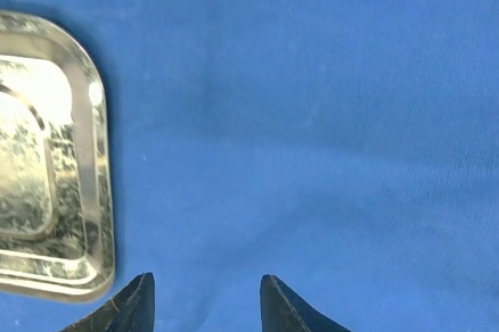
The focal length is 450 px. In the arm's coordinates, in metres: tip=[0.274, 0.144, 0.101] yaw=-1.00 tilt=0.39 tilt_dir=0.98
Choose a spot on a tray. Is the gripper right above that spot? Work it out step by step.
Tray: pixel (17, 86)
Spot straight below the gripper: (235, 182)
Offset right in the image ≈ -0.106 m
Offset up in the image ≈ 0.043 m
Image right, in the arm's axes = (cos(yaw), sin(yaw)) = (cos(-1.00), sin(-1.00)) = (0.540, -0.841)
Image up, in the arm's axes = (-sin(yaw), cos(yaw)) = (0.841, 0.540)
Move = offset right × image right + offset up × image up = -0.106 × (0.540, -0.841) + 0.043 × (0.841, 0.540) = (-0.021, 0.112) m
Target = tip + move = (0.274, 0.144) + (-0.021, 0.112) = (0.253, 0.256) m
Length of the move = √((-0.021)² + 0.112²) = 0.114 m
Lined up (within 0.02 m)? 0.114 ≥ 0.02, so no
